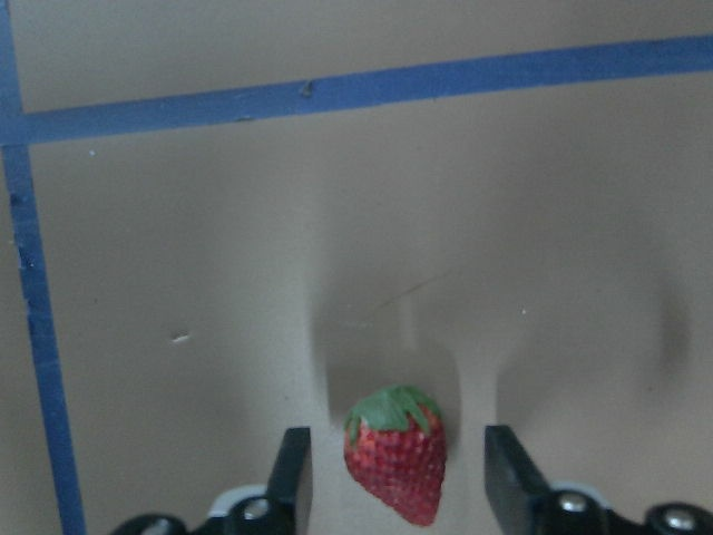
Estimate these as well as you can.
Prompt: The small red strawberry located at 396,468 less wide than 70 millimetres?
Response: Yes

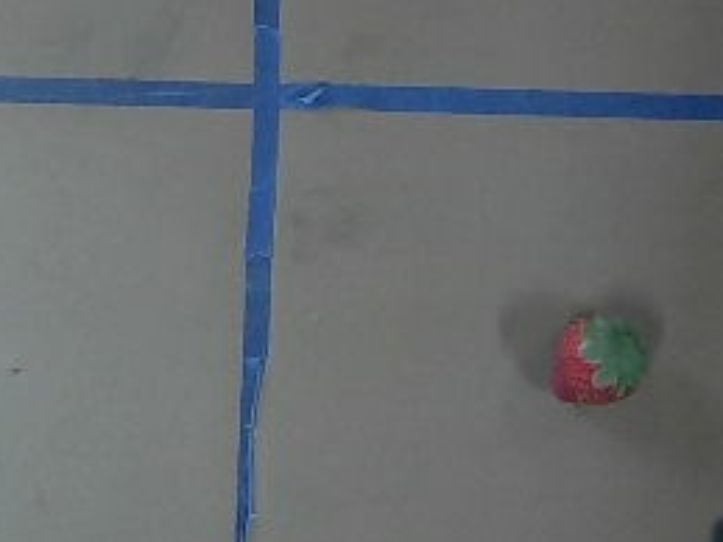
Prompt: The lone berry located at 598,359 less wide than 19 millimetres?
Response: No

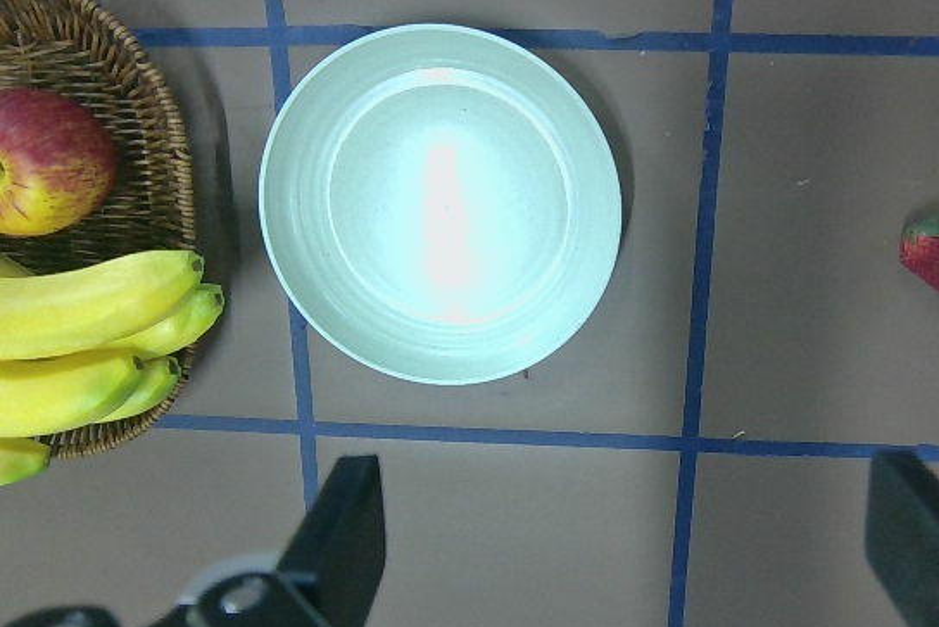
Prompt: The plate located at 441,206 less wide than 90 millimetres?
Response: No

